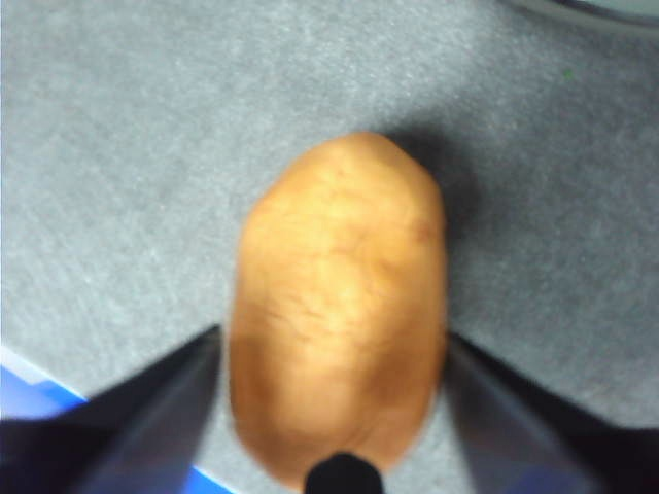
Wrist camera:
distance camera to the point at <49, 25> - 16.2cm
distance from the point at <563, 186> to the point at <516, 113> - 2.7cm
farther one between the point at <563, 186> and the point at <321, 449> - The point at <563, 186>
